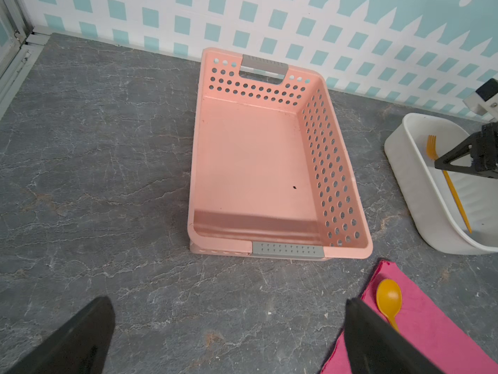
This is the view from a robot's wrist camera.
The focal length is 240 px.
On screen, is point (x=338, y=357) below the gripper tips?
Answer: yes
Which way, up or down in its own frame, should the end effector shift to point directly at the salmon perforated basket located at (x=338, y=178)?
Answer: down
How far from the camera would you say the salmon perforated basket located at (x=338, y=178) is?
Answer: 333 mm
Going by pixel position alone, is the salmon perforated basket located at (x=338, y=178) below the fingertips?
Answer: no
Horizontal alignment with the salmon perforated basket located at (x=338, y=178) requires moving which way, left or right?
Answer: right
